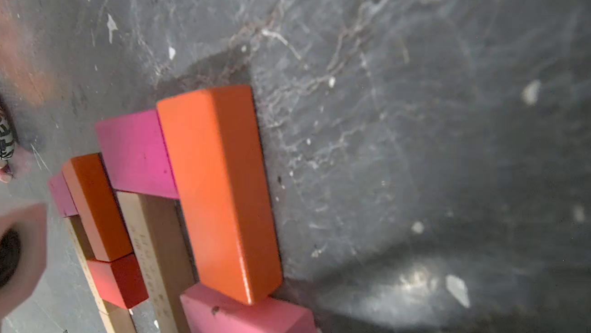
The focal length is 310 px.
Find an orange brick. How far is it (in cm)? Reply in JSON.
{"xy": [209, 118], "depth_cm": 8.1}
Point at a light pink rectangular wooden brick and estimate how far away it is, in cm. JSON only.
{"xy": [239, 332], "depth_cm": 10.5}
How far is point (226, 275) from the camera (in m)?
0.100
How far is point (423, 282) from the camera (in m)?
0.074
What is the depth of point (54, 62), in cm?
18.8
